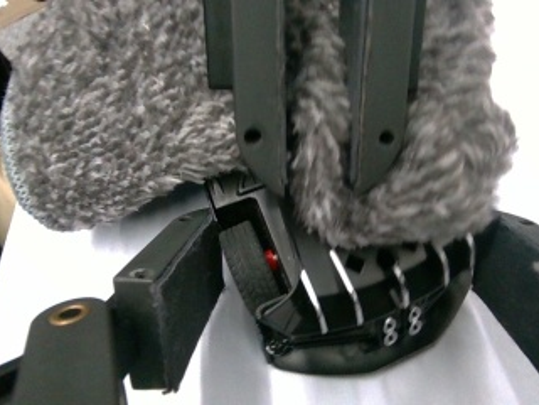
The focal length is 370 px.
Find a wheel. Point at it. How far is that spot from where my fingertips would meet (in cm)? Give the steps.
Where the fingertips would meet: pixel (341, 223), depth ≈ 11.2 cm
Wheel: pixel (250, 270), depth ≈ 7.8 cm
Ahead = object depth - fingertip depth = 7.8 - 11.2 = -3.4 cm
Right of the fingertips ≈ -2.2 cm
Down from the fingertips ≈ 0.8 cm
Distance = √(ahead² + right² + down²) = √((-3.4)² + (-2.2)² + 0.8²) = 4.1 cm
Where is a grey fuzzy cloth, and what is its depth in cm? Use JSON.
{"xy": [118, 122], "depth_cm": 8.3}
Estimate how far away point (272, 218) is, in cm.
8.0
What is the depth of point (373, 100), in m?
0.061
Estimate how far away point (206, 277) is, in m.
0.078
